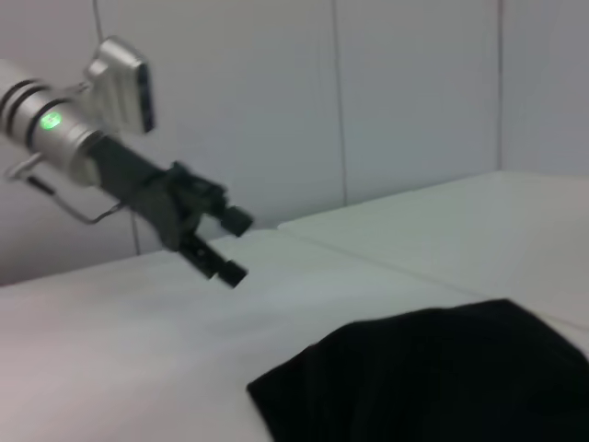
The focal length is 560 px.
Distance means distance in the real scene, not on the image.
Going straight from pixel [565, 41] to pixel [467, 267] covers 618 millimeters.
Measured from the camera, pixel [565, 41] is 1051 millimeters away.
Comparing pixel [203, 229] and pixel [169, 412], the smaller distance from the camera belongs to pixel [169, 412].
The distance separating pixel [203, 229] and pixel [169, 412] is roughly 534 millimeters.
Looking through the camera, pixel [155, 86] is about 850 millimeters away.
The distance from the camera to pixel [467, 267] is 674 millimeters.
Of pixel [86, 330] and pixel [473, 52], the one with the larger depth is pixel [473, 52].
